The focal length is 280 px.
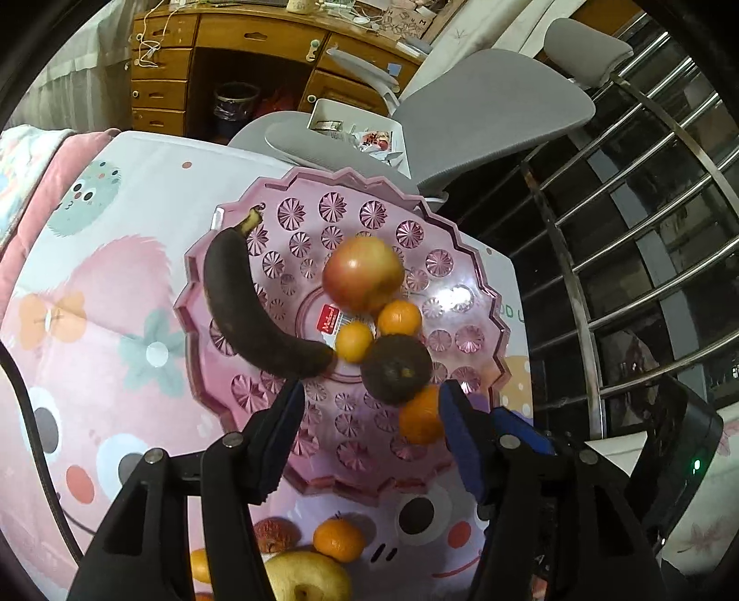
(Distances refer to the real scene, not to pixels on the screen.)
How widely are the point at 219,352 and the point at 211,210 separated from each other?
17.3 centimetres

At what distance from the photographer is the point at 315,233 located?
0.257 meters

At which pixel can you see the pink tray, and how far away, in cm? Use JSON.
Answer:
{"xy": [462, 259], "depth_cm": 28.2}

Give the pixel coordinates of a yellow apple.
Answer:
(307,578)

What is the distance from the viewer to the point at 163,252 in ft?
0.695

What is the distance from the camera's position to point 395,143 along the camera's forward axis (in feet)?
2.163

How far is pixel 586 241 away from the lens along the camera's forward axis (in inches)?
16.27

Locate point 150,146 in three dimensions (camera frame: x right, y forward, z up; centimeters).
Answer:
(-28.1, 23.7, 21.5)

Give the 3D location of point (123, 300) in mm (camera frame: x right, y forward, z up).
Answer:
(-214, 180, 12)

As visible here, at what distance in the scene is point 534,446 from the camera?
0.507 feet

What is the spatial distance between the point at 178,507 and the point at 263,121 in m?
0.840

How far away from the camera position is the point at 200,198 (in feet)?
0.813

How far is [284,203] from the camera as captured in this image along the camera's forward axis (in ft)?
0.740

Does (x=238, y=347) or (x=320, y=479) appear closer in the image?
(x=320, y=479)

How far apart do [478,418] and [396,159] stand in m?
0.661

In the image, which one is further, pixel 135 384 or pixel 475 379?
pixel 475 379

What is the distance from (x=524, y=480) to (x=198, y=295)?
0.607 ft

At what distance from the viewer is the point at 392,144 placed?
2.185ft

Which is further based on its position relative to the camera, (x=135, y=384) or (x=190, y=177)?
(x=190, y=177)
